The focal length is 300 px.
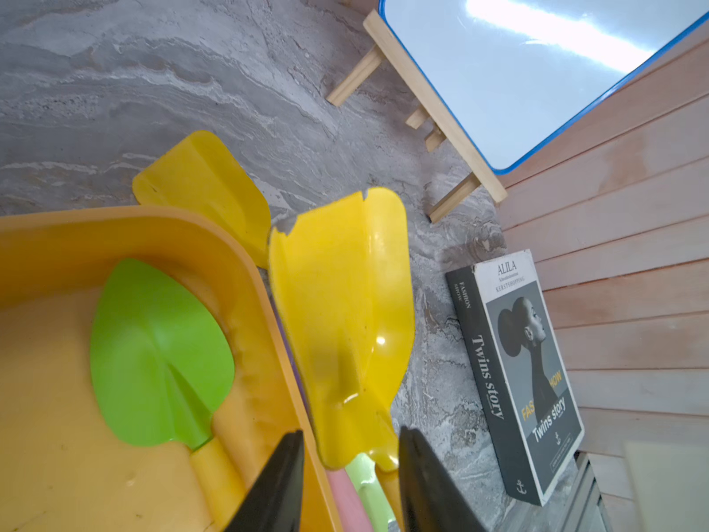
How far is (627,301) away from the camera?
45.7 centimetres

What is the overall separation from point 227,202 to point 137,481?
0.549ft

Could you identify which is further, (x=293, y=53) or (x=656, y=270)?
(x=656, y=270)

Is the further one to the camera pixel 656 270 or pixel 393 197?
pixel 656 270

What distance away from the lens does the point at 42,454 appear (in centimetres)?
14.4

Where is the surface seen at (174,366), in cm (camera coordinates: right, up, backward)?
(-10.8, -5.6, -17.5)

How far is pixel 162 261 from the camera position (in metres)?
0.18

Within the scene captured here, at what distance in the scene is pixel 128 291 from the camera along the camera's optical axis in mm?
166

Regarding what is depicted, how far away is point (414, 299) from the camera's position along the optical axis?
341 millimetres

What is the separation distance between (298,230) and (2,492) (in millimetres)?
189

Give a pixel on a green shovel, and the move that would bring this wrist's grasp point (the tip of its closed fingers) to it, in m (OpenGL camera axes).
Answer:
(158, 350), offset (-0.113, 0.006, -0.077)

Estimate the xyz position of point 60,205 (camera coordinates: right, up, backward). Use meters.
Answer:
(-0.172, 0.033, -0.172)

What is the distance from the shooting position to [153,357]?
169mm

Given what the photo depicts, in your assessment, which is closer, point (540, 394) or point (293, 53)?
point (293, 53)

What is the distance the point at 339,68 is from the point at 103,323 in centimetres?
32.9

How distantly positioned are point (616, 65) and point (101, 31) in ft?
1.36

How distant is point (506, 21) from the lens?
0.857ft

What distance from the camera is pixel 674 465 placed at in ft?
1.49
